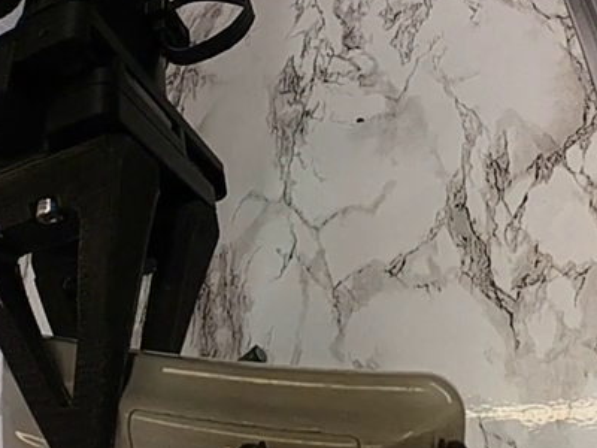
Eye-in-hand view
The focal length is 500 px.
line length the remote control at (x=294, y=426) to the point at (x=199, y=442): 23 mm
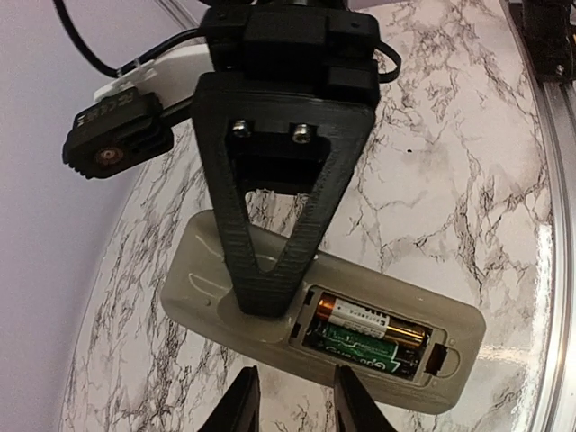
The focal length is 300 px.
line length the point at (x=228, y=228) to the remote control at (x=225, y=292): 24 mm
